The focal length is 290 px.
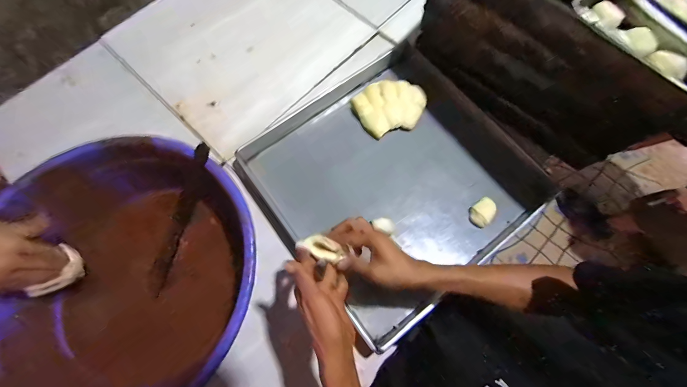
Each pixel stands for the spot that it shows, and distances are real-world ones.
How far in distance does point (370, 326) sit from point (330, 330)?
0.709 ft

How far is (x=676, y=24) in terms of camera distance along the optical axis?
408mm

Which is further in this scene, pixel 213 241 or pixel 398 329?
pixel 213 241

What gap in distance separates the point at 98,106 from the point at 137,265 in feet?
1.54

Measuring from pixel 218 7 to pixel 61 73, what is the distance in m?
0.40

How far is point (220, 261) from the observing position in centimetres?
55.7

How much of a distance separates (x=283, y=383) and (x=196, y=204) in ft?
1.16

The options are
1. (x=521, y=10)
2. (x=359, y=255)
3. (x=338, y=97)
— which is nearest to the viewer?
(x=359, y=255)

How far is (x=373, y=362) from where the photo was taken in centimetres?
50.7

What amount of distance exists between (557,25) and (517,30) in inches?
2.54

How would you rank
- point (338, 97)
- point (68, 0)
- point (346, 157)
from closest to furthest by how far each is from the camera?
point (346, 157) → point (338, 97) → point (68, 0)

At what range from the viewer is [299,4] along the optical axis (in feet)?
2.55

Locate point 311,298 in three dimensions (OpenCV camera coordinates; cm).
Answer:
(-3.5, 11.7, 32.5)

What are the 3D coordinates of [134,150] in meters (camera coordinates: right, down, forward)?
(-0.349, -0.071, 0.484)

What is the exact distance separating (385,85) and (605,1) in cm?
37.1

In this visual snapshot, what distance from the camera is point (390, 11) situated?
0.71 m

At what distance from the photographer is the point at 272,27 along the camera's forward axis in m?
0.80

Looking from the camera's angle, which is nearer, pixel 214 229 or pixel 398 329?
pixel 398 329

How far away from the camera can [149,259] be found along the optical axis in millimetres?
531

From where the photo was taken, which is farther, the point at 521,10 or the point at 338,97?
the point at 338,97

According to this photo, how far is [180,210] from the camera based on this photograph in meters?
0.54

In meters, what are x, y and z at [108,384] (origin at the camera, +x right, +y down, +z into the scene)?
(-0.362, 0.295, 0.448)

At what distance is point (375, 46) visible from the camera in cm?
73.5
